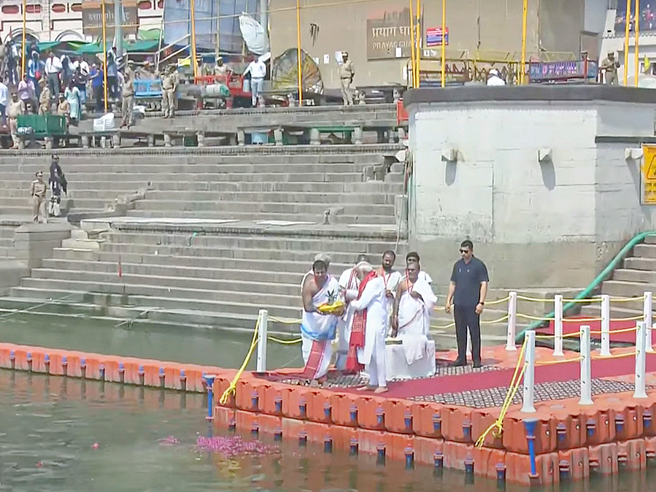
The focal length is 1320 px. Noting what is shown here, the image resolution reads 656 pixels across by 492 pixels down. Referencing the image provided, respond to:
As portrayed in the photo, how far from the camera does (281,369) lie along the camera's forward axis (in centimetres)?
1657

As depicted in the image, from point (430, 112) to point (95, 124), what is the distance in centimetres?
1873

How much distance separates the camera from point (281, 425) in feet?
43.5

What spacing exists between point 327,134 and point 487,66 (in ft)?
20.4

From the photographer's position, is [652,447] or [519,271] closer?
[652,447]

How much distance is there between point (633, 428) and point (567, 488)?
114 cm

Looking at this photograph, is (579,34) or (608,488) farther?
(579,34)

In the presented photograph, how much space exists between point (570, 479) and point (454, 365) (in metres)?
3.99

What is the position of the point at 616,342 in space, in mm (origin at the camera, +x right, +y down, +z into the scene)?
(3846, 1290, 17580)

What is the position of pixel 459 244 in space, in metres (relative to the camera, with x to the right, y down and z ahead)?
(1.96, -0.02, 19.66)

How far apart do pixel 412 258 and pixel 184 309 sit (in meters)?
8.68

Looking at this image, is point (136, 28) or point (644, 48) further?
point (136, 28)

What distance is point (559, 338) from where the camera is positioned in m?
15.7

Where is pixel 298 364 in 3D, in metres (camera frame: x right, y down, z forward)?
(-0.40, 1.58, 17.63)

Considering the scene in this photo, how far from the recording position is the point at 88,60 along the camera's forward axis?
4401 cm

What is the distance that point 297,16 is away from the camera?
130 ft

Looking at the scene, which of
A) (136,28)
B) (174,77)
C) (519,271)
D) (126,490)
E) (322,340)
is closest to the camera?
(126,490)

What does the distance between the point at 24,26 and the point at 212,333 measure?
23662 millimetres

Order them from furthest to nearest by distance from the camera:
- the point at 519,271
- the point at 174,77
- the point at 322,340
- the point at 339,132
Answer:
1. the point at 174,77
2. the point at 339,132
3. the point at 519,271
4. the point at 322,340

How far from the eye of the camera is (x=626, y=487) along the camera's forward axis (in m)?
11.3

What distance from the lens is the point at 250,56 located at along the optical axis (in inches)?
1759

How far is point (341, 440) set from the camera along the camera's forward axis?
41.6 feet

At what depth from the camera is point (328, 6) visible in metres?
39.8
